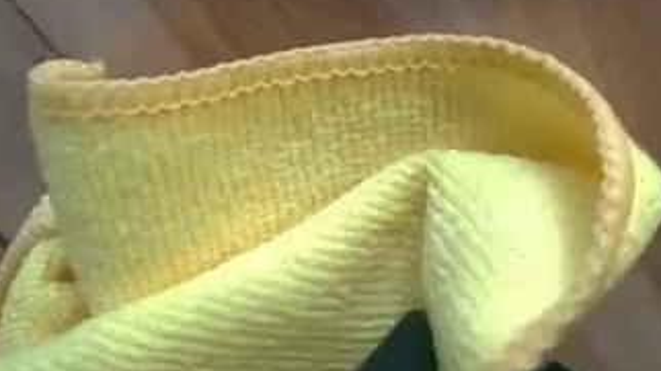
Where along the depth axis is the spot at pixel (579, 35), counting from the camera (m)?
Approximately 0.094 metres.
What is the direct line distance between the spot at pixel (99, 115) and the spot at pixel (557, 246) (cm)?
Approximately 7.1 centimetres.
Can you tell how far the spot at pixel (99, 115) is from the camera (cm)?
Approximately 10.6 centimetres.
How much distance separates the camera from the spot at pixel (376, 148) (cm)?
Approximately 10.5 centimetres.
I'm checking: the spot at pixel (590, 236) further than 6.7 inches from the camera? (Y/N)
N.
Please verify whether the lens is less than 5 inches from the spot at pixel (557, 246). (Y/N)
Y.
